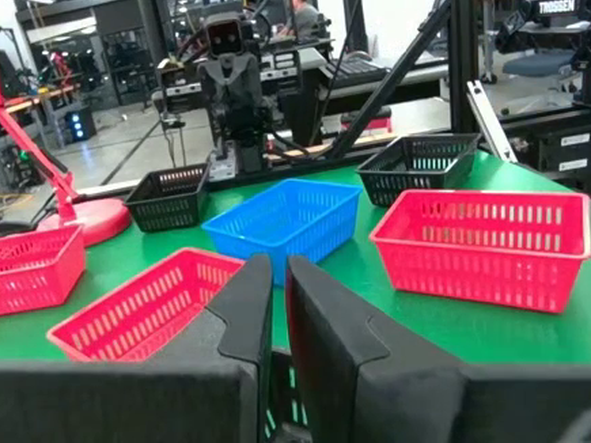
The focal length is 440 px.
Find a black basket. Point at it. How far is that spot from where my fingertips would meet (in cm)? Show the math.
Where the fingertips would meet: pixel (276, 279), depth ≈ 11.0 cm
Black basket: pixel (427, 152), depth ≈ 63.4 cm
Ahead = object depth − fingertip depth = 63.4 − 11.0 = 52.4 cm
Right of the fingertips ≈ 26.6 cm
Down from the fingertips ≈ -9.1 cm
Total distance = √(ahead² + right² + down²) = √(52.4² + 26.6² + (-9.1)²) = 59.5 cm
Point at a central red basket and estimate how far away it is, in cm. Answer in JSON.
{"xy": [125, 326], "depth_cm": 37.7}
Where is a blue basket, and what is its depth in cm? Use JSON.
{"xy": [288, 207], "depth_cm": 55.6}
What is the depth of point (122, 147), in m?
5.091
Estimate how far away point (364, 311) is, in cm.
7.4
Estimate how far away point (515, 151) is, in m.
0.746
